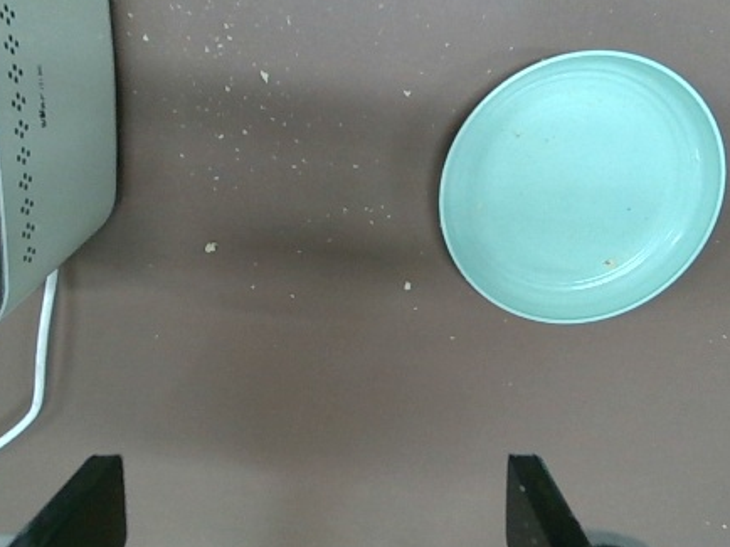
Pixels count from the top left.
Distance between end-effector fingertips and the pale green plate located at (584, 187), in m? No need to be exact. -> Close to 0.36 meters.
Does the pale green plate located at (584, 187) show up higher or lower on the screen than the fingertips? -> The pale green plate located at (584, 187) is higher in the 2D image.
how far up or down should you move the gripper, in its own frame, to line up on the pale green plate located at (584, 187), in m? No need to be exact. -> Go 0.06 meters up.
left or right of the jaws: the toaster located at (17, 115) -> From what I can see, left.
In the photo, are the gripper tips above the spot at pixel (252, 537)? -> Yes.
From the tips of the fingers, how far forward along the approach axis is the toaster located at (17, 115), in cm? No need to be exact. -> 15 centimeters in the pointing direction.
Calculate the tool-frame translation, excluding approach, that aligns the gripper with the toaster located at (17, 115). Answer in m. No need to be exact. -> Move the gripper 0.15 meters left and 0.10 meters up.
